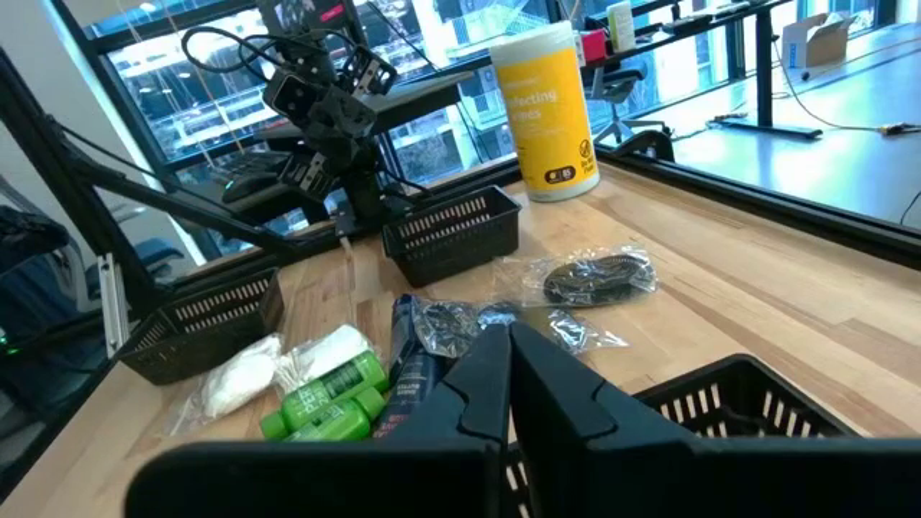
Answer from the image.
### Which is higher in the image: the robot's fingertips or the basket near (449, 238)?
the basket near (449, 238)

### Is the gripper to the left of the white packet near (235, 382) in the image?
no

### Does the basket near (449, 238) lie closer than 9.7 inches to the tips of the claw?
no

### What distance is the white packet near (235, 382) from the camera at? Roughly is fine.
about 16 inches

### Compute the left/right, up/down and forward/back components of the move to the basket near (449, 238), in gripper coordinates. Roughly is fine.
left by 1 inch / down by 4 inches / forward by 15 inches

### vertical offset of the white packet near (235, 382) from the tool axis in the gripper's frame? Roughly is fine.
down by 8 inches

